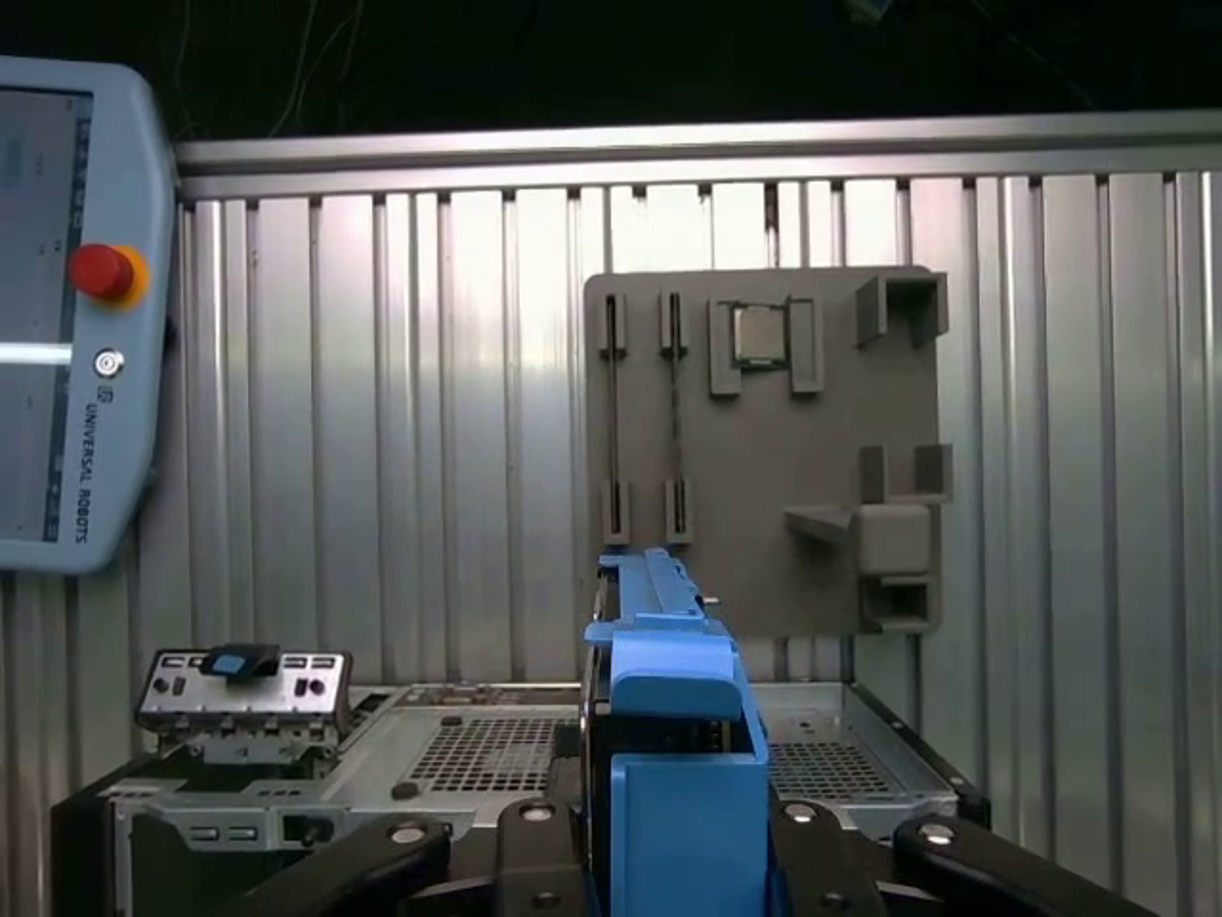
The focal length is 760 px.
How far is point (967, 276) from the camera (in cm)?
45.3
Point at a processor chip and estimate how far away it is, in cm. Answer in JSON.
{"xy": [758, 339], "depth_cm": 43.9}
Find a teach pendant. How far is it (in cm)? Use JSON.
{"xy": [77, 308], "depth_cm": 43.0}
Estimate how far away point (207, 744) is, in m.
0.334
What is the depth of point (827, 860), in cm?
9.8
